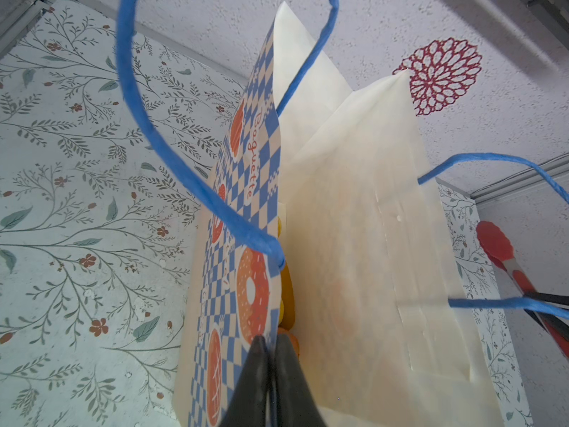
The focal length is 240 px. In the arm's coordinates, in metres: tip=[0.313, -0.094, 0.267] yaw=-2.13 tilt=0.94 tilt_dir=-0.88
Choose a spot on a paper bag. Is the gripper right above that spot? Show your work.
Paper bag: at (277, 154)
Where the gripper would land: (243, 343)
Offset right in the image ≈ -0.004 m
Offset up in the image ≈ 0.074 m
Image right, in the arm's axes = (cos(yaw), sin(yaw)) = (cos(-2.13), sin(-2.13)) = (-0.531, -0.848)
Image up, in the arm's axes = (-sin(yaw), cos(yaw)) = (0.848, -0.531)
Move = offset right × image right + offset up × image up = -0.004 × (-0.531, -0.848) + 0.074 × (0.848, -0.531) = (0.065, -0.036) m
Goal = tip + move = (0.313, -0.094) + (0.065, -0.036) = (0.378, -0.130) m
Length of the move = √(0.065² + (-0.036)²) = 0.074 m
Lined up (within 0.02 m)? 0.074 ≥ 0.02, so no
